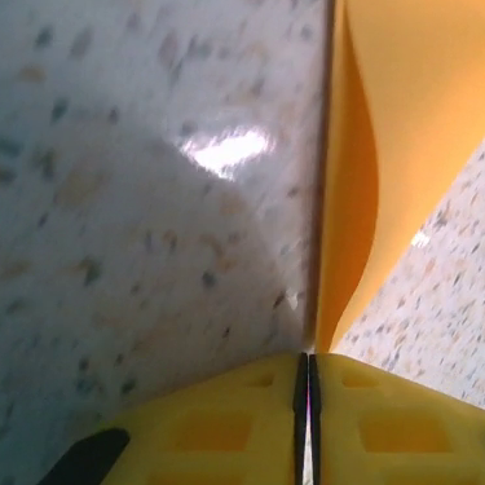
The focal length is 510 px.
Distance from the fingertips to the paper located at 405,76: 5.6 cm.
